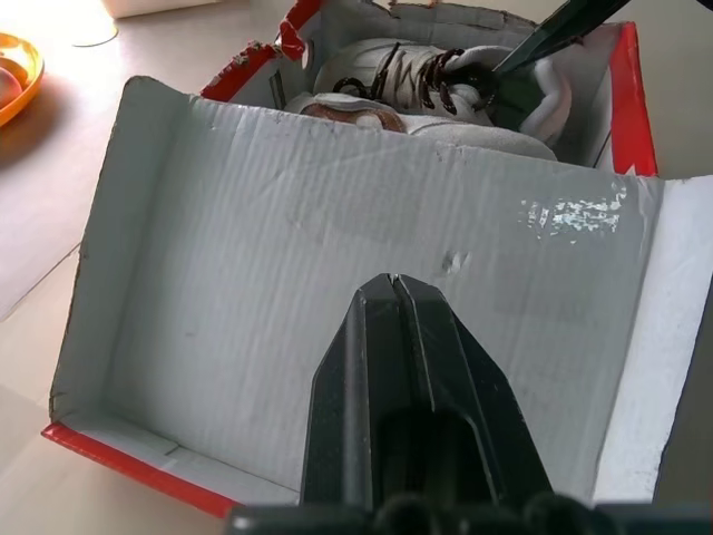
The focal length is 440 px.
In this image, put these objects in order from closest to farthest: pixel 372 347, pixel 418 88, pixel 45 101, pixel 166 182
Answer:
pixel 372 347 → pixel 166 182 → pixel 418 88 → pixel 45 101

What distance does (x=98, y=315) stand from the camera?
15.0 centimetres

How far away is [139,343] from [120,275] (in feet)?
0.082

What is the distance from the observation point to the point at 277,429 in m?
0.140

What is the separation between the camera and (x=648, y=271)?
0.127 metres

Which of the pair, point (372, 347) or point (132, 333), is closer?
point (372, 347)

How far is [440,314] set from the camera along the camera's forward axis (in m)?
0.072

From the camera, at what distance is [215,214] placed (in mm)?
155

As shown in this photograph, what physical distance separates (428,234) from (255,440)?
0.285ft

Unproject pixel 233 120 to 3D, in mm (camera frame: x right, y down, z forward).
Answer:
(-44, -54, 157)

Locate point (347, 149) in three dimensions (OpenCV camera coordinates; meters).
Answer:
(-0.003, -0.040, 0.147)

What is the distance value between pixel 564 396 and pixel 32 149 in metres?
0.328

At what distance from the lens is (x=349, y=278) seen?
5.63 inches

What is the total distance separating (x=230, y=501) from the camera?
0.123 meters

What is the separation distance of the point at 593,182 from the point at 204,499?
5.94 inches

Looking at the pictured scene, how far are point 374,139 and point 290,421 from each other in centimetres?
9.6

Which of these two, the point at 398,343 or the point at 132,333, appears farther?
the point at 132,333

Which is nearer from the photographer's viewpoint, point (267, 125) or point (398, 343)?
point (398, 343)

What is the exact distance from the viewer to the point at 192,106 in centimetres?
16.3

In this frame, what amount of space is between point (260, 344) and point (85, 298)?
6.1cm

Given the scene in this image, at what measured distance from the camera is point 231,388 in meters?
0.144

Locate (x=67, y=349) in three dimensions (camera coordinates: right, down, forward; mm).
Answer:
(-96, 26, 143)

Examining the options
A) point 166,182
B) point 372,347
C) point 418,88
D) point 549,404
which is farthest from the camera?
point 418,88
